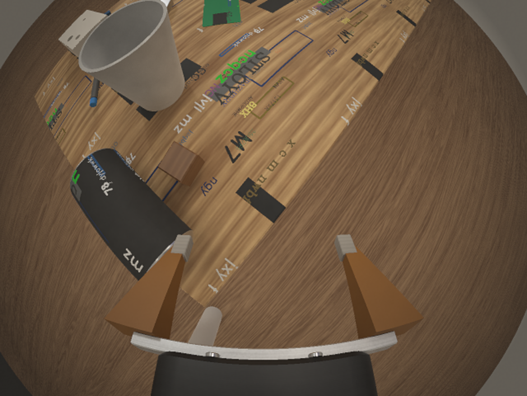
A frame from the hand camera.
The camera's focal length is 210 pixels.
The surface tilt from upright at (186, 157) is 90°.
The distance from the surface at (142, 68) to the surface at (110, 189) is 3.9 inches.
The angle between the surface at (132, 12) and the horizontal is 83°.
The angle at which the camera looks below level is 86°.
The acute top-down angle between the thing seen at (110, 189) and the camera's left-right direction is 41°.
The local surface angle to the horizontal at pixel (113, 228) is 4°.
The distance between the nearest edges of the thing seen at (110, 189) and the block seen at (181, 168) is 0.7 inches.
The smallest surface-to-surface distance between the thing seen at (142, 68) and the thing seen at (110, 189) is 2.1 inches.
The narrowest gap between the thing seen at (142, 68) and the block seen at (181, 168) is 2.1 inches.
